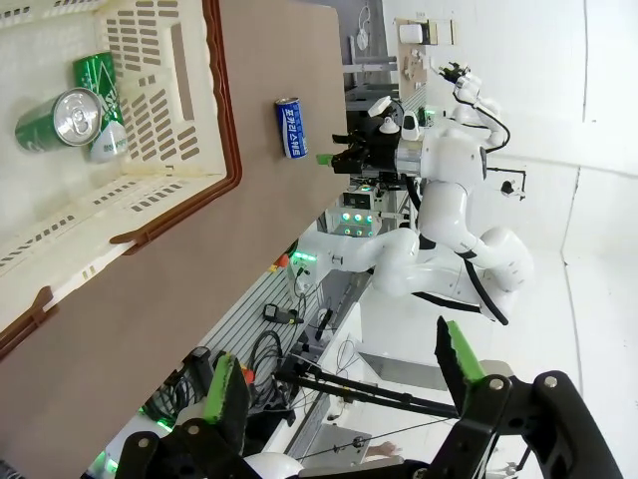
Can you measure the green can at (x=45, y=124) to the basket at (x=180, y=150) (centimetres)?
Roughly 16.1 centimeters

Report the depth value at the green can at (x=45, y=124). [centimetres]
Roughly 23.7 centimeters

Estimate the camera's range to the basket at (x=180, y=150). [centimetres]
Roughly 37.5 centimeters

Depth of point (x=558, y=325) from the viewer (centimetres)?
Roughly 323.2 centimeters

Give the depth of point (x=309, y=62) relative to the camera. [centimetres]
Roughly 84.8 centimeters

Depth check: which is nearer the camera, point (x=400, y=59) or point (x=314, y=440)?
Point (x=314, y=440)

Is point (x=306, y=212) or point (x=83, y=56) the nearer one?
Point (x=83, y=56)

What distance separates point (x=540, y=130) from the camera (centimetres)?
Roughly 368.4 centimeters

